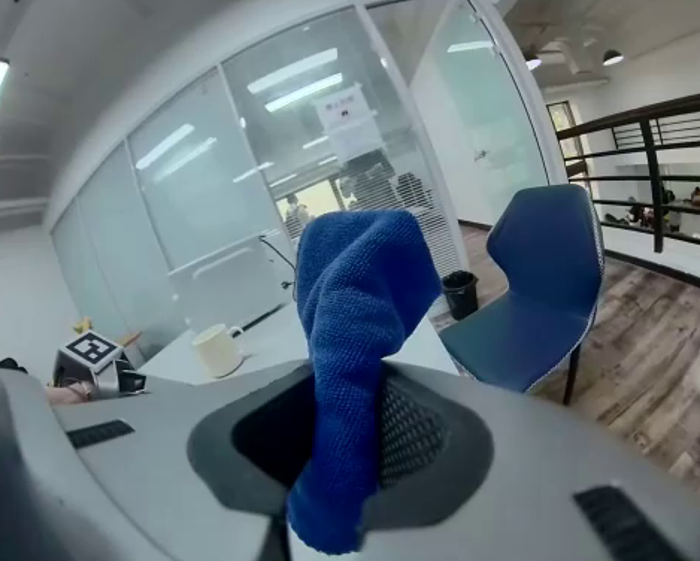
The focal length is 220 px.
larger camera distance the blue microfibre cloth at 361,312 or the spot at pixel 403,45 - the spot at pixel 403,45
the spot at pixel 436,176 depth value - 131 centimeters
depth reading for the spot at pixel 176,96 - 112 centimeters
depth at the spot at pixel 232,309 - 62 centimeters
nearer item, the spot at pixel 445,148 vs the spot at pixel 224,181 - the spot at pixel 224,181
the spot at pixel 172,85 depth from viewpoint - 109 centimeters
the blue microfibre cloth at 361,312–the spot at pixel 176,96 distance - 220 centimeters
